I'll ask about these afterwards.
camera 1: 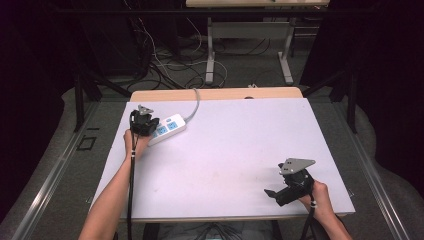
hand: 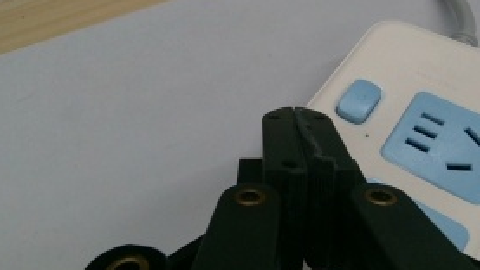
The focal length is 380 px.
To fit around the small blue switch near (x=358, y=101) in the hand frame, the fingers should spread 1.2 cm.
